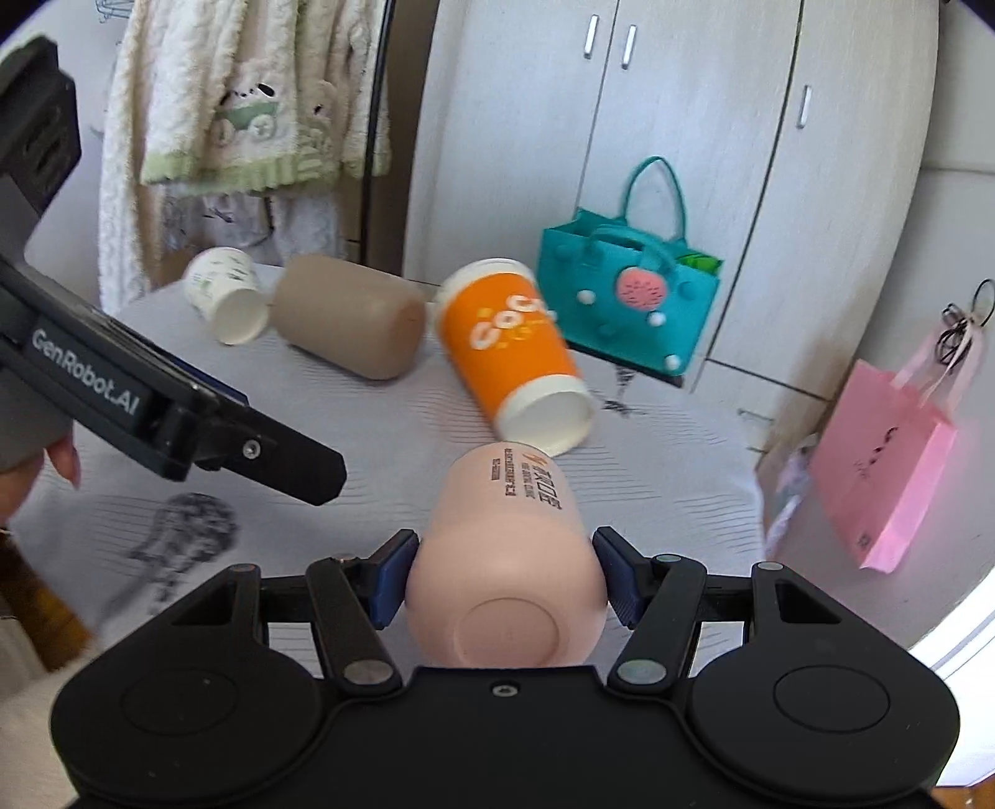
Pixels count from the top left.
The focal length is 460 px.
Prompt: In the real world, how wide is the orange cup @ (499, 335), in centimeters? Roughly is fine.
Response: approx. 7 centimeters

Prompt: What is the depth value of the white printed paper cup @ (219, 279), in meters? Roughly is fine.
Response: approx. 0.31 meters

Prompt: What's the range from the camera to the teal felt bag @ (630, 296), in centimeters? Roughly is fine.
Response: approx. 68 centimeters

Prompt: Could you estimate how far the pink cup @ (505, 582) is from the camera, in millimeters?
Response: approx. 99 millimeters

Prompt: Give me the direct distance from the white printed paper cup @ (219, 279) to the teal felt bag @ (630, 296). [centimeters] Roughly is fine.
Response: approx. 57 centimeters

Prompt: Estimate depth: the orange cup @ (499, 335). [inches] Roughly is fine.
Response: approx. 11 inches

